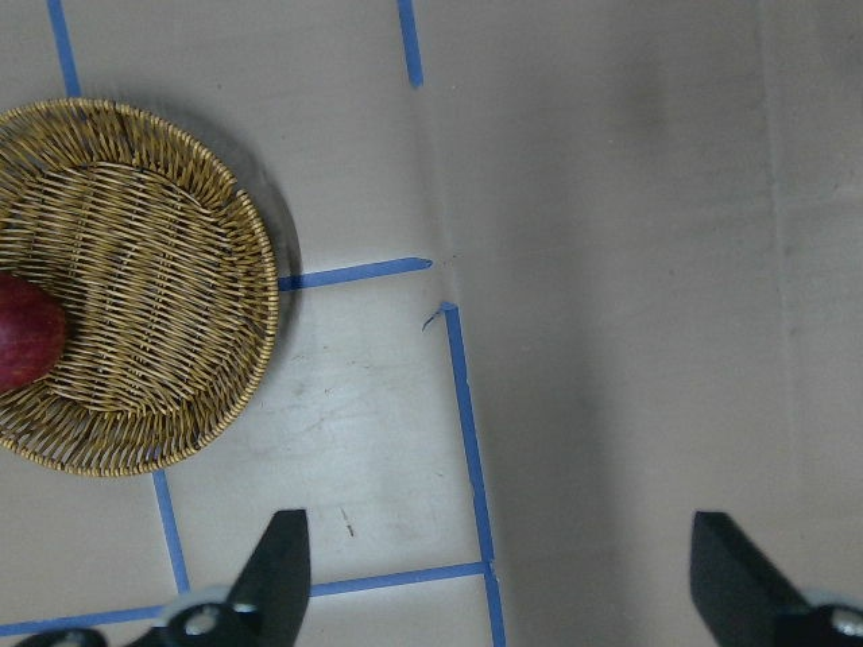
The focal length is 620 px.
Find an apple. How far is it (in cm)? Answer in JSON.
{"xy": [31, 313], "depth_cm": 40.4}
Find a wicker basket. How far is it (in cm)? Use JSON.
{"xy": [124, 216], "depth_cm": 44.1}
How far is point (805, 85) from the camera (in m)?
0.430
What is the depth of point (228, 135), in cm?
43.8
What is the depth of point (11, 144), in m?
0.415
